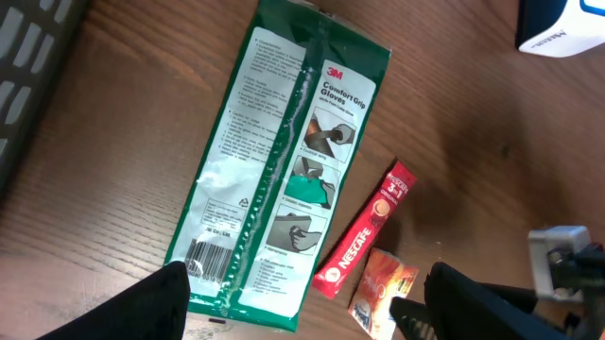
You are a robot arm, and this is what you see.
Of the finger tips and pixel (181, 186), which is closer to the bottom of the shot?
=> the finger tips
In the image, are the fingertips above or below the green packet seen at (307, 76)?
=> below
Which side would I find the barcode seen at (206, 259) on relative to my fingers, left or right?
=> left
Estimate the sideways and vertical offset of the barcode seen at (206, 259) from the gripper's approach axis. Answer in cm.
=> 8.6 to the left, 11.5 down
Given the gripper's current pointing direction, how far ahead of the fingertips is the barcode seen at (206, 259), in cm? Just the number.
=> 13.5
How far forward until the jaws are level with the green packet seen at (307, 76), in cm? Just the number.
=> 22.0
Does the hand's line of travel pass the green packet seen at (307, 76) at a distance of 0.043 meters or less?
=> yes
